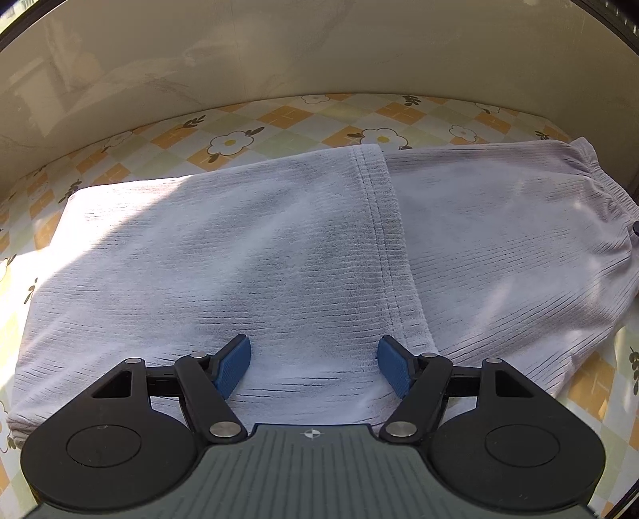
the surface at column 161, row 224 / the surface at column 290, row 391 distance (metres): 0.141
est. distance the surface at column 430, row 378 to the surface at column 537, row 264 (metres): 0.158
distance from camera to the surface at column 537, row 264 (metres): 0.173
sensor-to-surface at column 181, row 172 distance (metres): 0.298
